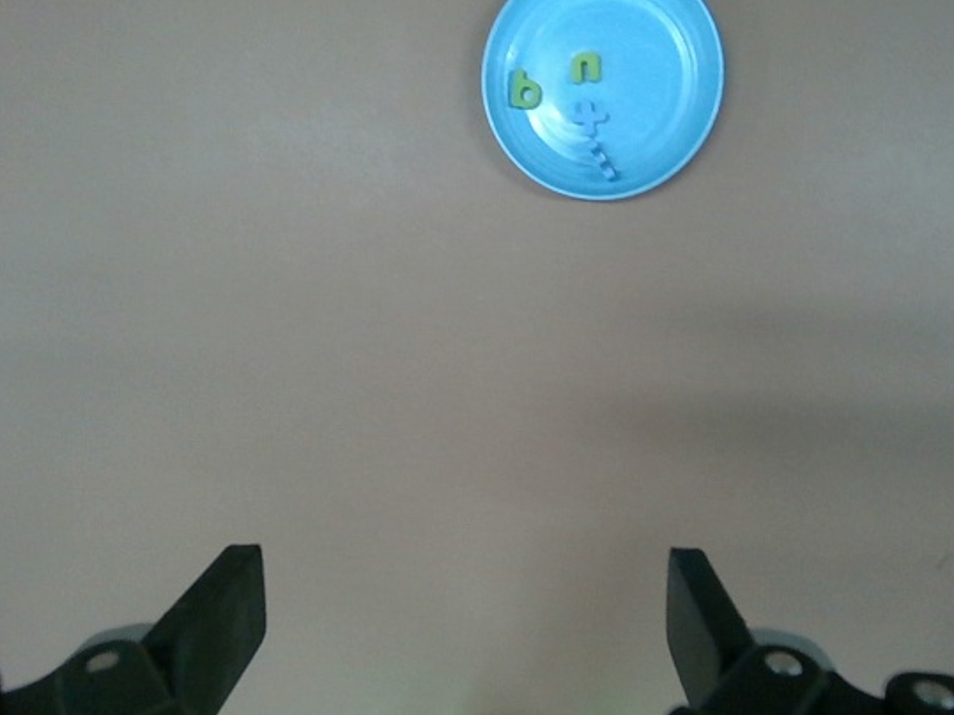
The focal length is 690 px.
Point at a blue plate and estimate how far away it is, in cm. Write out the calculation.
Location: (662, 22)
Endpoints: (482, 76), (724, 76)
Size in the image = 724 - 482 = 242 px
Actual size ≈ 20.1 cm
Distance from the camera = focal length × actual size / size in the image = 690 × 20.1 / 242 = 57.3 cm
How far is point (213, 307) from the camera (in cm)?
65.5
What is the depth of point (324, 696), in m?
0.717
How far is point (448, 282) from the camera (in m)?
0.632
